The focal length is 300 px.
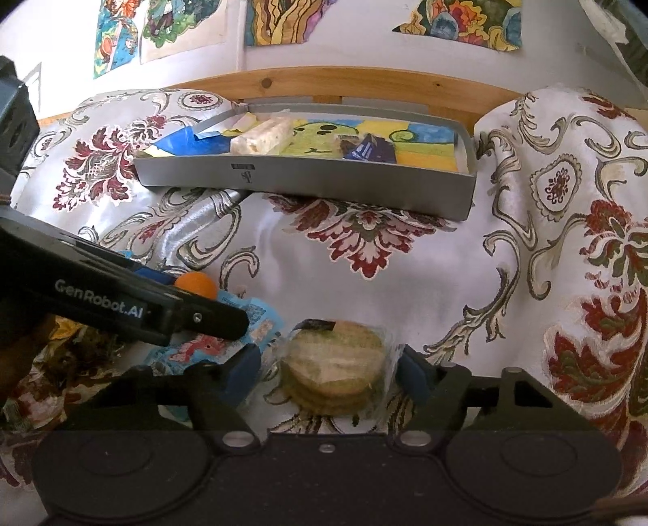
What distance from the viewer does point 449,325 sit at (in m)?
0.17

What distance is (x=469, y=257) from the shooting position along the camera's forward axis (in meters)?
0.18

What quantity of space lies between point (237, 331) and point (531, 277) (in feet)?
0.62

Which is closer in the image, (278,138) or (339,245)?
(339,245)

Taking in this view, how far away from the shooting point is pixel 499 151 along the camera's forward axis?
242 millimetres

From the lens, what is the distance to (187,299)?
0.12m

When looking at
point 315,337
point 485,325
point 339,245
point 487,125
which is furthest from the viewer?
point 487,125

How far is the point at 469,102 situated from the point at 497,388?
0.47 metres

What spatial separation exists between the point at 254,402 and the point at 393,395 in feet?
0.22

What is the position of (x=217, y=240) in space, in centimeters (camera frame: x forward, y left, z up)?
(21.6, 8.3, 2.8)

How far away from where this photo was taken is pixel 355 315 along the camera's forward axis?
0.18 metres

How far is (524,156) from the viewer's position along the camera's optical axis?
0.24 meters

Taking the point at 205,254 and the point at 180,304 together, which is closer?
the point at 180,304

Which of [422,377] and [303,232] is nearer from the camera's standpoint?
[422,377]

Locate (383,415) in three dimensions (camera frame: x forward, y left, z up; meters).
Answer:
(0.127, -0.026, -0.063)

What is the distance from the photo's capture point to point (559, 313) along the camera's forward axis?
110mm

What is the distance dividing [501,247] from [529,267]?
30 mm

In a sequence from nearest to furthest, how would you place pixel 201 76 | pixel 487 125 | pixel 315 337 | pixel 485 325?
pixel 315 337
pixel 485 325
pixel 487 125
pixel 201 76

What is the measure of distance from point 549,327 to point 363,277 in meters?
0.11

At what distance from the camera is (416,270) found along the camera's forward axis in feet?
0.60

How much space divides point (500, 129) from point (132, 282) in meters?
0.36

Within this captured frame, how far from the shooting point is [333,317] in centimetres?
17.9

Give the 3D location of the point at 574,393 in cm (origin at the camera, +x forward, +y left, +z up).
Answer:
(8.8, -10.3, -4.8)
